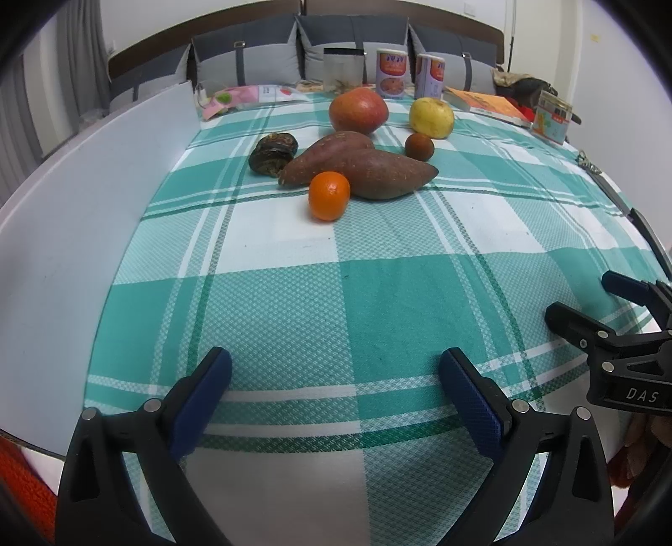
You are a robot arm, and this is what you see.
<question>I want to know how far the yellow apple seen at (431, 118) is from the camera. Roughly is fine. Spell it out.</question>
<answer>twenty-seven centimetres</answer>
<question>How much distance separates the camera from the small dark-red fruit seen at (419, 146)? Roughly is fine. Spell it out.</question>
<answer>twenty-three centimetres</answer>
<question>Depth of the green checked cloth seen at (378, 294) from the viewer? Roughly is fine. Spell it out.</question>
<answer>thirteen centimetres</answer>
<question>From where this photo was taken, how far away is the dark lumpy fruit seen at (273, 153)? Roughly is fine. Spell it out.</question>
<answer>twenty centimetres</answer>
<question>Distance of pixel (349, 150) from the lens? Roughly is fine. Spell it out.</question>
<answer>nineteen centimetres</answer>
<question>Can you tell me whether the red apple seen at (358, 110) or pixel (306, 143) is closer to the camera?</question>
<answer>the red apple seen at (358, 110)</answer>
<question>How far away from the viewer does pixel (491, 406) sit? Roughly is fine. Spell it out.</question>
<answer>seven centimetres</answer>
